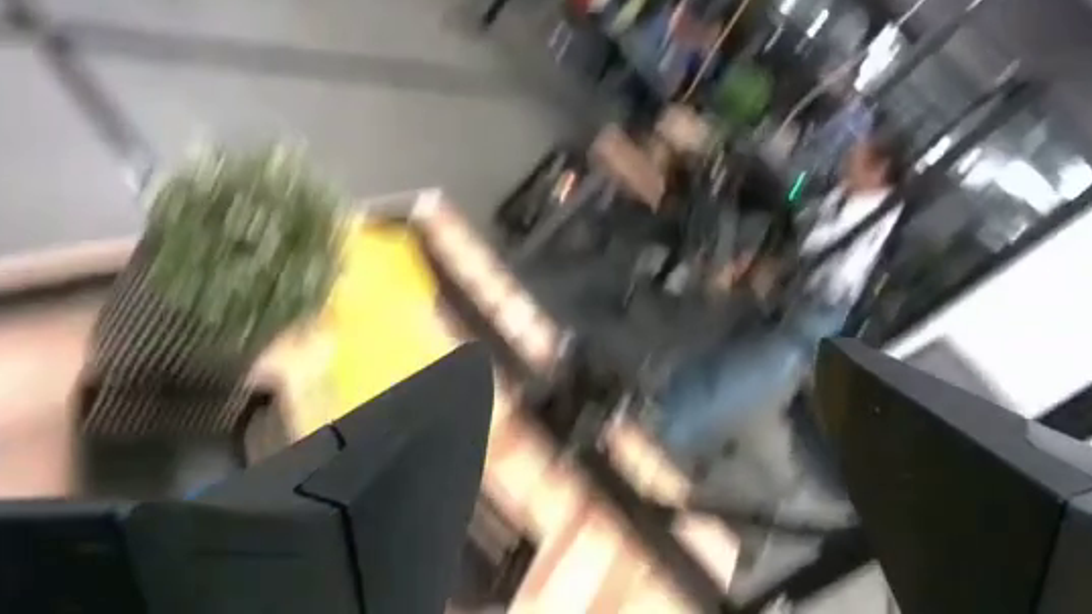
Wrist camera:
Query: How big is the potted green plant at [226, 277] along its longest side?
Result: 0.254 meters.
